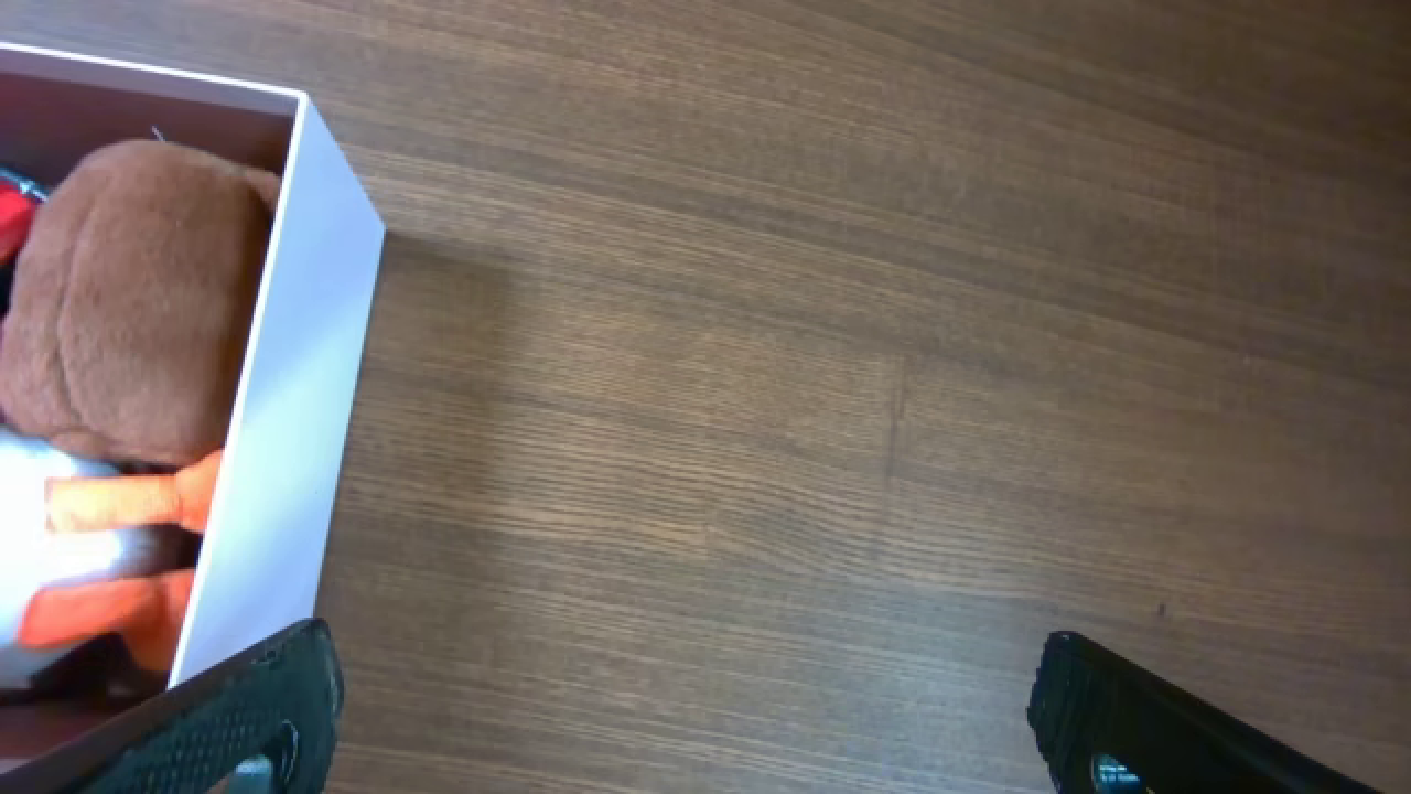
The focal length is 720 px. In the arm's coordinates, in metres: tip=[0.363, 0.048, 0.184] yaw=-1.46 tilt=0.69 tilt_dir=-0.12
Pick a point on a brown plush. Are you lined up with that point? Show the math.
Brown plush: at (148, 232)
Where the gripper would land if lowered vertically: (608, 599)
Offset right in the image ~ -0.140 m
Offset up in the image ~ 0.104 m
Image right, in the arm's axes = (cos(yaw), sin(yaw)) = (cos(-1.46), sin(-1.46)) = (0.111, -0.994)
Image up, in the arm's axes = (-sin(yaw), cos(yaw)) = (0.994, 0.111)
Move = offset right * image right + offset up * image up = -0.140 * (0.111, -0.994) + 0.104 * (0.994, 0.111) = (0.088, 0.151) m
Target = tip + move = (0.363, 0.048) + (0.088, 0.151) = (0.451, 0.199) m
Distance to move = sqrt(0.088**2 + 0.151**2) = 0.175 m
Lined up (within 0.02 m)? 0.175 >= 0.02, so no
